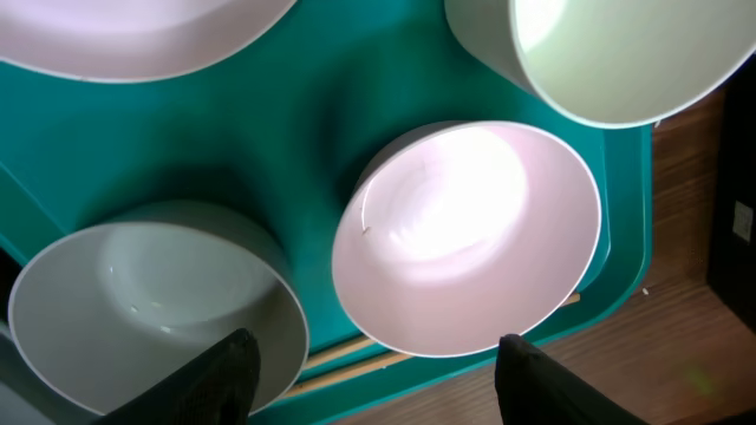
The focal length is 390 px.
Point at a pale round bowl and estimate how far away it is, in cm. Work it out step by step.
Pixel: (466, 242)
Edge pixels: (466, 124), (466, 354)
Size in pixels = 354 - 124 = 230 px
Actual size ≈ 11.6 cm
Depth = focal length * actual size / size in pixels = 390 * 11.6 / 230 = 19.7 cm
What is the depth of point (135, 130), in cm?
17.0
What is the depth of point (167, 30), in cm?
14.8
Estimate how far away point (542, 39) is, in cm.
17.1
